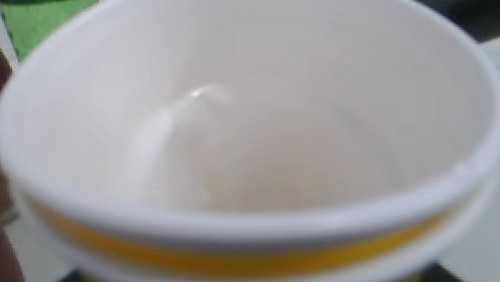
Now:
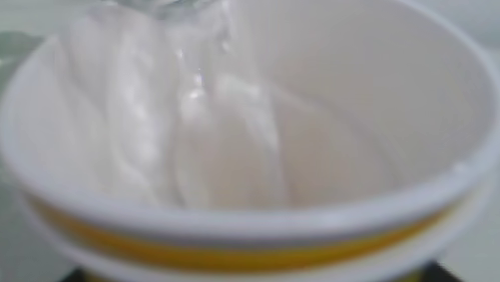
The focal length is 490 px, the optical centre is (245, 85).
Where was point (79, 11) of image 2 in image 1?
hidden
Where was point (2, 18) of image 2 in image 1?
hidden
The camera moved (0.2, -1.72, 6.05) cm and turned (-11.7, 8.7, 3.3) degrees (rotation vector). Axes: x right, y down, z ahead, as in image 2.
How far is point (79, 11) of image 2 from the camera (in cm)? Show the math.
Match in image 1: hidden, so can't triangulate
Estimated depth: about 29.0 cm
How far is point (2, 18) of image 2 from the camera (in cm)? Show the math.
Match in image 1: hidden, so can't triangulate
Estimated depth: about 28.7 cm
